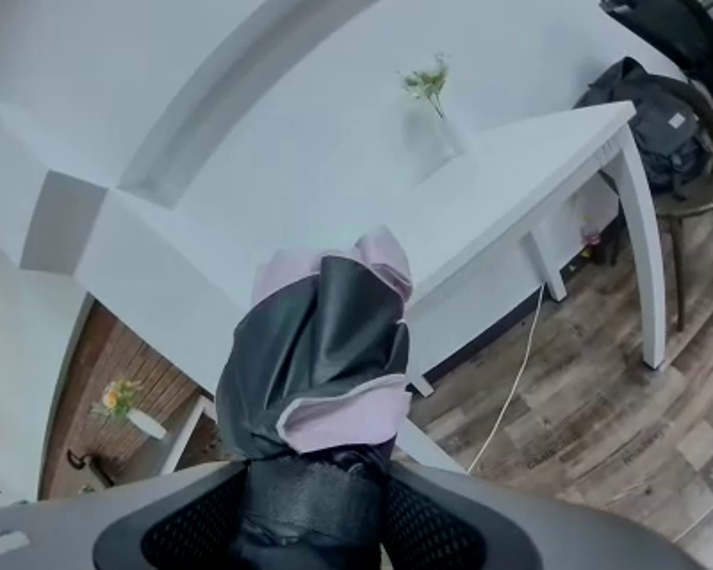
**Say the depth of the umbrella near (318, 362). Measure in centimeters.**
9.7

**Work out how far the point at (303, 333) is from the camera's viewpoint. Measure in centimeters.**
10.4

**How far from the camera would you say the point at (184, 390) is (centimeters)?**
116.4

**Which is nearer to us in this shot, the point at (382, 351) or the point at (489, 333)?**
point at (382, 351)

**how far away is the point at (426, 542) from the camera in this shot
Measure in centimeters.**
6.5

**Depth reading at the point at (485, 180) (centimeters)?**
55.5

**Along the viewing direction, how far away is the point at (268, 314) (centimeters)?**
10.8

**Estimate, in the real 3D scene, the distance from the umbrella near (318, 362) to the point at (184, 390). Measure in centimeters.**
148.4

